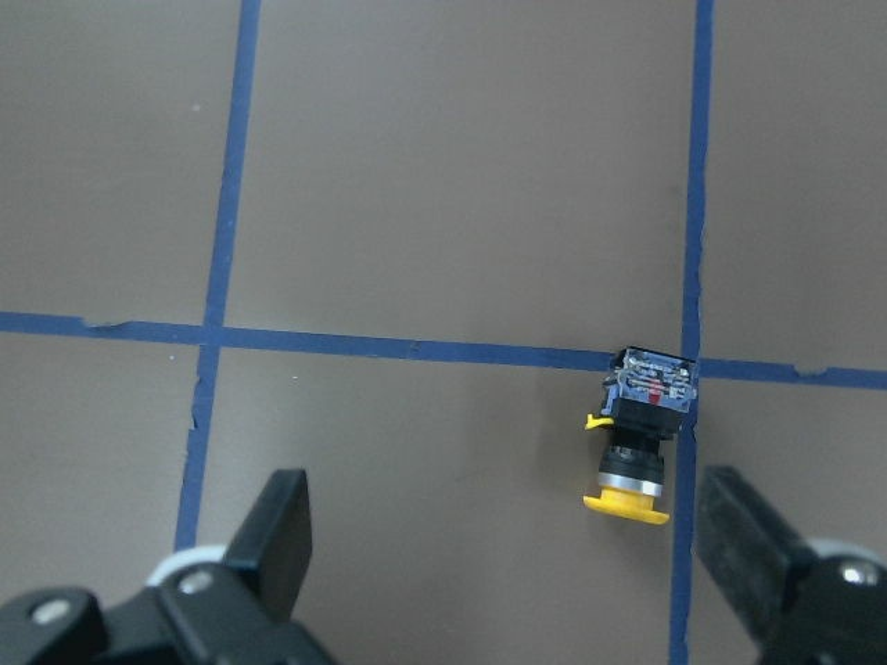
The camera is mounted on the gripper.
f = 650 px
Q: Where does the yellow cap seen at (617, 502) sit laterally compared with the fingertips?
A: right 2.3 in
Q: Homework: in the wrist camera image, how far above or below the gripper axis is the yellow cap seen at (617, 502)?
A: down 2.5 in
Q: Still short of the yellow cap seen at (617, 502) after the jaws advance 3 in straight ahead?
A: yes
